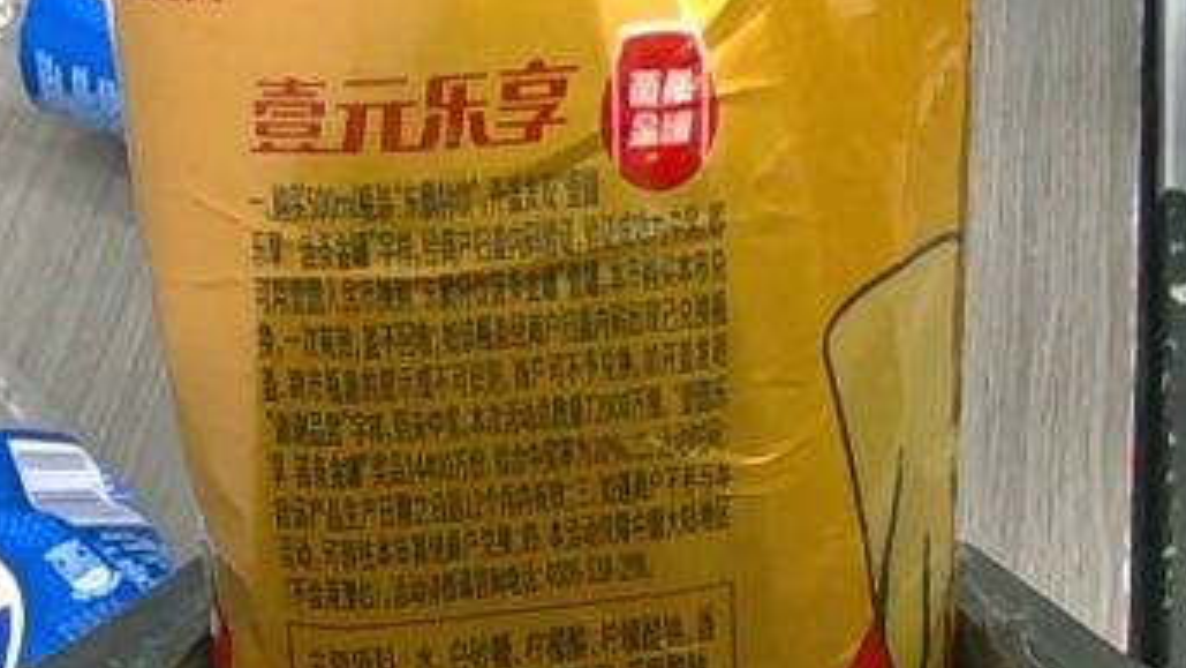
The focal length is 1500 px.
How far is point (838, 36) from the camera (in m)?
0.090
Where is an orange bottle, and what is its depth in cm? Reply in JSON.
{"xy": [513, 240], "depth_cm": 8.8}
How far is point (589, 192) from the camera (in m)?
0.088
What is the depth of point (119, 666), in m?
0.104
